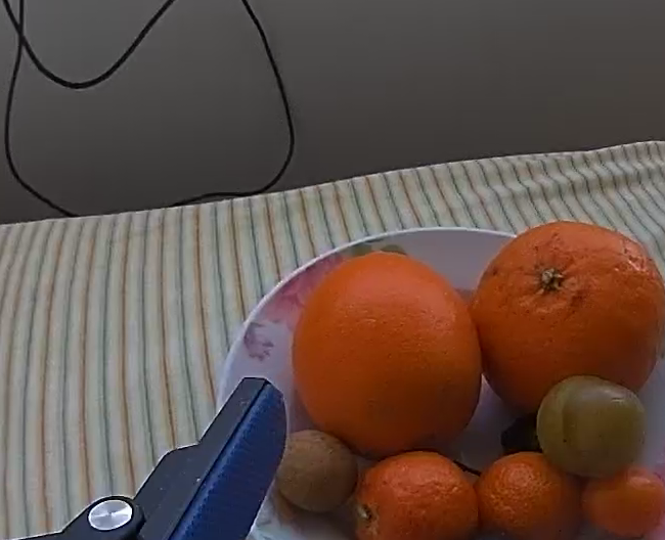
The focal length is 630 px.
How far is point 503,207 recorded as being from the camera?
1.081ft

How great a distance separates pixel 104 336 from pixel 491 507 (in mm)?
182

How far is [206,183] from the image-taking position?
0.553 meters

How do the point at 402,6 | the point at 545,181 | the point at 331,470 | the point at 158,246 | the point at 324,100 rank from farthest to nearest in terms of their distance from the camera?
the point at 324,100 → the point at 402,6 → the point at 545,181 → the point at 158,246 → the point at 331,470

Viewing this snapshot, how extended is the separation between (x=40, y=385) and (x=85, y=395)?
0.076 ft

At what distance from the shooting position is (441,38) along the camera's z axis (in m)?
0.498

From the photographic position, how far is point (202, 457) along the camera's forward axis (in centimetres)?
9.6

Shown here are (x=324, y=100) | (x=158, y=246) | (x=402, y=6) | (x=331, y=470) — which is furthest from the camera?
(x=324, y=100)

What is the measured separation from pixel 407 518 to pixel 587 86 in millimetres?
510

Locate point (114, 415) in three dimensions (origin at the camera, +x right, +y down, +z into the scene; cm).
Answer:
(-9.2, 6.0, 24.5)

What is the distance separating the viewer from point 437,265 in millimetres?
267

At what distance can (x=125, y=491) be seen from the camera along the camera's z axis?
8.69 inches

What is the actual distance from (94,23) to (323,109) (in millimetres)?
210

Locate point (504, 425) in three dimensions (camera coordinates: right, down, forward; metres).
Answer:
(0.062, 0.059, 0.225)

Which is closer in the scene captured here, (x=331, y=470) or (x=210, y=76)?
(x=331, y=470)

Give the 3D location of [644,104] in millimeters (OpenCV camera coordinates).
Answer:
(318, -171, 577)

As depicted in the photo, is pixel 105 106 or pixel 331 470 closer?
pixel 331 470

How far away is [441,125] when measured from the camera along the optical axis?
56.0 centimetres

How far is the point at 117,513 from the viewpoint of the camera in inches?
3.24

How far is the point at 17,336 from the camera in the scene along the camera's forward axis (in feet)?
0.883

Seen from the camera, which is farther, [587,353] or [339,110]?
[339,110]

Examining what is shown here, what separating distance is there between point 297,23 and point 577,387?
0.385m

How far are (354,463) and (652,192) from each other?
255 millimetres
